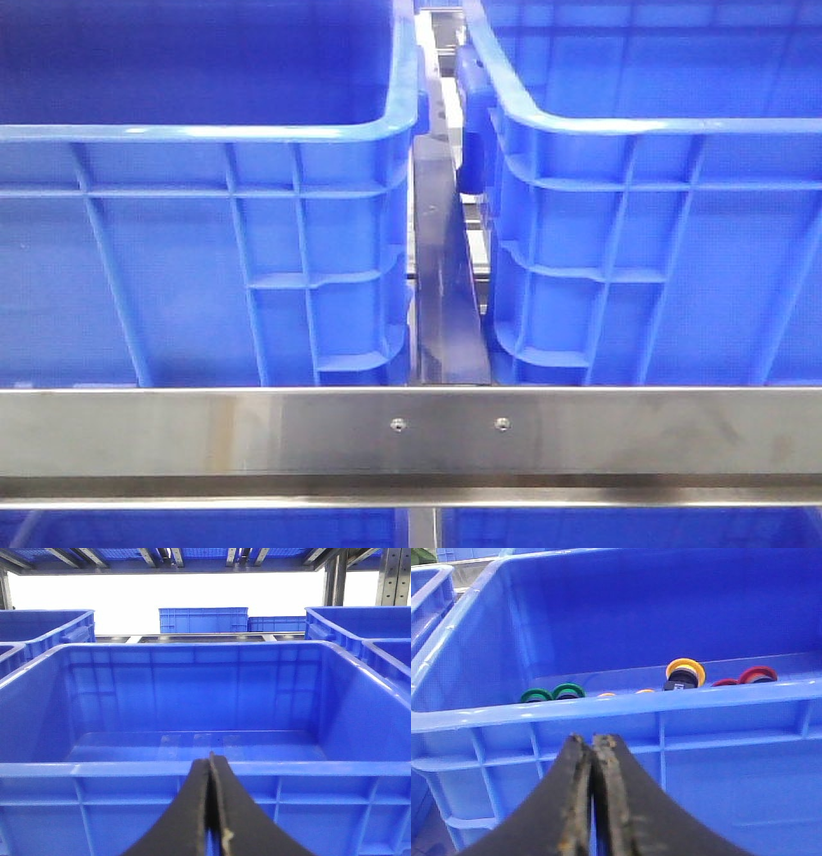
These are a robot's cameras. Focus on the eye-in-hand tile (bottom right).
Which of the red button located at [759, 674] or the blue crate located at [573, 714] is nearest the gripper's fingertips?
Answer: blue crate
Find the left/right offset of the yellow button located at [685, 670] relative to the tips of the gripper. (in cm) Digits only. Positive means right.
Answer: 9.6
